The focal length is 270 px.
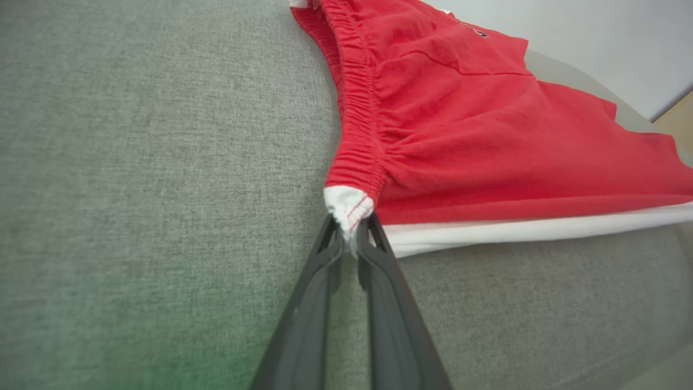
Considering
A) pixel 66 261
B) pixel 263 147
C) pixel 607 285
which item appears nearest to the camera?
pixel 66 261

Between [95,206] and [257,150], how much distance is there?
0.063m

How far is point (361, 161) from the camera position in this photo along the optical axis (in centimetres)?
11.7

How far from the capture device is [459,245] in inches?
5.22

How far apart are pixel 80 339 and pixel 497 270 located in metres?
0.166

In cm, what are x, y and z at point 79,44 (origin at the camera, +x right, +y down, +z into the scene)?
(-13.3, -8.2, 12.2)

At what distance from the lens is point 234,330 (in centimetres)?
8.8

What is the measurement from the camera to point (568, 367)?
0.120 meters

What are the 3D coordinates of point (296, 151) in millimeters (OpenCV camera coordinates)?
(-23, -27, 125)

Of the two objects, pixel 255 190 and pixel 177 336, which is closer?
pixel 177 336

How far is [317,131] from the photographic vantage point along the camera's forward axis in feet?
0.444

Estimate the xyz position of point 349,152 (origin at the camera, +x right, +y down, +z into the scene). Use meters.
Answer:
(0.002, -0.025, 0.118)

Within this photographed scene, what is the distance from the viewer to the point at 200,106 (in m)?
0.122

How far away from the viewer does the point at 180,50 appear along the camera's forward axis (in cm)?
13.8

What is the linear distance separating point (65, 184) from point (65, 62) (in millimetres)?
71

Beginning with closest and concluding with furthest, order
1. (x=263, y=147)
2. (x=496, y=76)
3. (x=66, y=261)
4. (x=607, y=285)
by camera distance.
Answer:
1. (x=66, y=261)
2. (x=263, y=147)
3. (x=607, y=285)
4. (x=496, y=76)

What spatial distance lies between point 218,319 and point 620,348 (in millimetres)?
202

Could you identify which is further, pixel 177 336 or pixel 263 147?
pixel 263 147

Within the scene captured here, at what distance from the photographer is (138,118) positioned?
0.363 ft

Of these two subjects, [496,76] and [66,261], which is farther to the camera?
[496,76]

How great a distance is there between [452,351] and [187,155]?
0.136 meters

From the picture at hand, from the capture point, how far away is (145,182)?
99 mm
